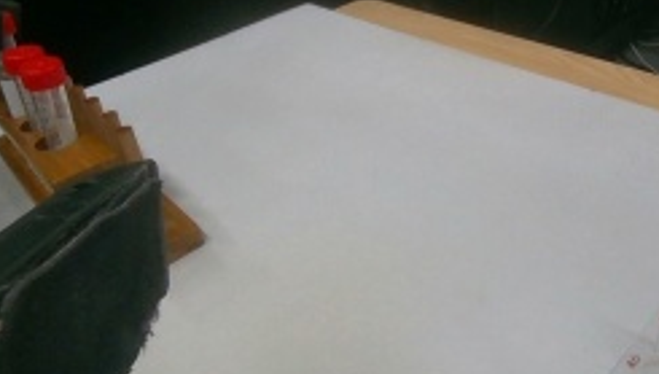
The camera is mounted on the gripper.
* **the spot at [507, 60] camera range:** 23 inches
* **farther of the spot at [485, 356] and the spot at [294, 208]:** the spot at [294, 208]
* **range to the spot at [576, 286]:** 12 inches
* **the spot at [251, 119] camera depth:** 20 inches
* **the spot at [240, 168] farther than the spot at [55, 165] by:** 5 inches
